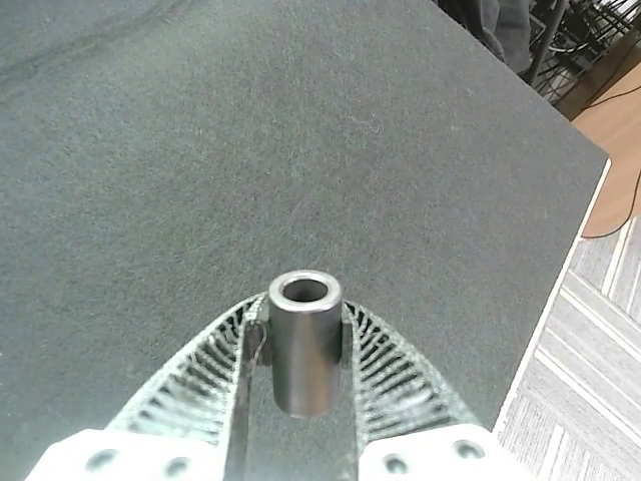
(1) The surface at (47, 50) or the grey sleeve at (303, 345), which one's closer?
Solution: The grey sleeve at (303, 345).
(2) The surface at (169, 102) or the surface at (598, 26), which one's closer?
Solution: The surface at (169, 102).
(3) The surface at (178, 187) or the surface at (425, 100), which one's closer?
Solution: The surface at (178, 187).
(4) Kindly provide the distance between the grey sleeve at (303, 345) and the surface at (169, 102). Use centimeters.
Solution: 19.1 centimetres.
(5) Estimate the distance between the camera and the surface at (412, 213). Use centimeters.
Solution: 28.3 centimetres.
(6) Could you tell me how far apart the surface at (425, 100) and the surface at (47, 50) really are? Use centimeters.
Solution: 24.1 centimetres.
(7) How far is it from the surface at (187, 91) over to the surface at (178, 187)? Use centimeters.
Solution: 6.6 centimetres.
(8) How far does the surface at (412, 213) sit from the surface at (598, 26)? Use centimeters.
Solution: 158.9 centimetres.
